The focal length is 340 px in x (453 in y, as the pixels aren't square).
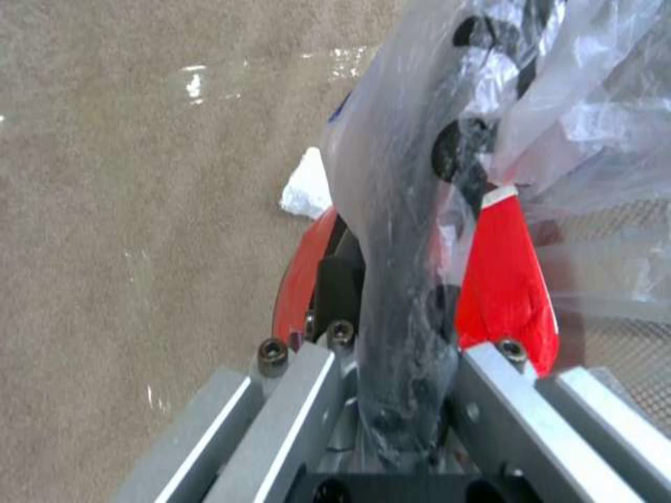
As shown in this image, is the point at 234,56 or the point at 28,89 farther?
the point at 234,56

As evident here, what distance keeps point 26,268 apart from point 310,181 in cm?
34.8

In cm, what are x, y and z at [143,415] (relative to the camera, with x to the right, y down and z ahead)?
(-22.9, 14.8, 40.8)

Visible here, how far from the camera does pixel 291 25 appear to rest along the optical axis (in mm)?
558

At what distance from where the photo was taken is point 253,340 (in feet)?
1.528

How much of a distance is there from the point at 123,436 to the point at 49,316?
0.133m

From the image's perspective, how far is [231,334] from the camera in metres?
0.457

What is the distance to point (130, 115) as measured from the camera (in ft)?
1.471

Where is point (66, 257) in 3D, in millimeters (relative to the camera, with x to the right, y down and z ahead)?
(-317, 6, 402)

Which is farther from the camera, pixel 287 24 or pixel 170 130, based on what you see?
pixel 287 24

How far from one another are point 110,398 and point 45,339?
0.085m

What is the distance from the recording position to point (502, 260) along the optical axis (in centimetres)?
18.2

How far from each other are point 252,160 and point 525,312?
0.412 meters

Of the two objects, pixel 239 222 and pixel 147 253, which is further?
pixel 239 222

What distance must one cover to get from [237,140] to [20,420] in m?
0.350

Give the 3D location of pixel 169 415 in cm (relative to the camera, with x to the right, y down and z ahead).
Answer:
(-20.3, 15.2, 41.8)

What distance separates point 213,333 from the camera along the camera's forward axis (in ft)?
1.470

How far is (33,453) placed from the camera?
1.195ft

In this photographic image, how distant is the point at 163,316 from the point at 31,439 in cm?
15.7

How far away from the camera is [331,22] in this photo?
58.9 centimetres

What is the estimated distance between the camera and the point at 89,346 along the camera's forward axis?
397 mm
